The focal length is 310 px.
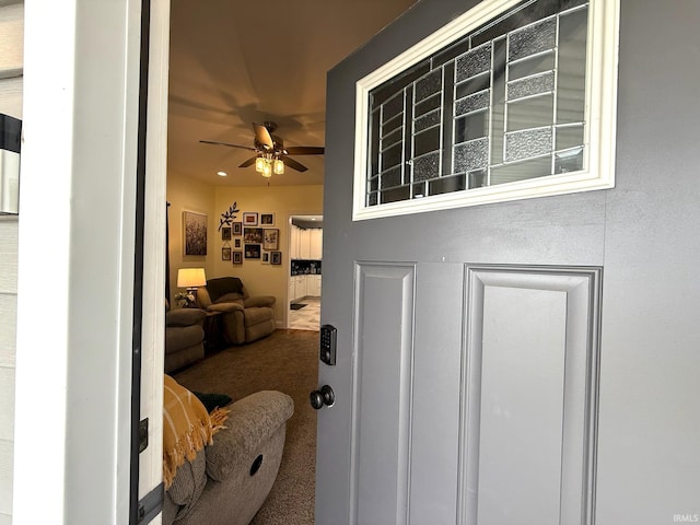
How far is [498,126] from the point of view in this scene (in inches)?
25.8

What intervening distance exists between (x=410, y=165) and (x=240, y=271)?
5.45 m

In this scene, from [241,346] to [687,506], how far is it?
187 inches

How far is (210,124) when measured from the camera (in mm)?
3049

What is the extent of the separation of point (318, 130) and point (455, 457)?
315 centimetres

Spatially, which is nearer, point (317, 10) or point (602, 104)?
point (602, 104)

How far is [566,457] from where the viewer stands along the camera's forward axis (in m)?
0.53

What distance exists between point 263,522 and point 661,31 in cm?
222

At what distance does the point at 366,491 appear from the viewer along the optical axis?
0.86 meters

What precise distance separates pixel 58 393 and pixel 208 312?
171 inches

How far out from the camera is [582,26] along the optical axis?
53 cm

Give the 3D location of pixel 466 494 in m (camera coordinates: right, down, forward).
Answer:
(0.24, 0.49, 0.66)

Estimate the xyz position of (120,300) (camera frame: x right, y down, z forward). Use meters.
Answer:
(-0.34, 0.06, 0.47)

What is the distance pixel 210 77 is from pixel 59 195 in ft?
7.58

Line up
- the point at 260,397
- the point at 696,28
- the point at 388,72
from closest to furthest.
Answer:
the point at 696,28
the point at 388,72
the point at 260,397

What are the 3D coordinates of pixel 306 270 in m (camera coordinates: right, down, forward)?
(-1.24, 0.23, 8.98)

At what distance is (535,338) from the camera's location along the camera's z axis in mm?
569

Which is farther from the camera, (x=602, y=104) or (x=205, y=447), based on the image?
(x=205, y=447)

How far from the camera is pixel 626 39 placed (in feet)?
1.52

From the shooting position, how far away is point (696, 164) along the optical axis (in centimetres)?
41

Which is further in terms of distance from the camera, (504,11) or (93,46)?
(504,11)

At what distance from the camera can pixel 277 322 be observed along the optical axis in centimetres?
562

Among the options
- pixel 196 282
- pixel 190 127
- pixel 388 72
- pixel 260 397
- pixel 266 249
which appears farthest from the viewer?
pixel 266 249
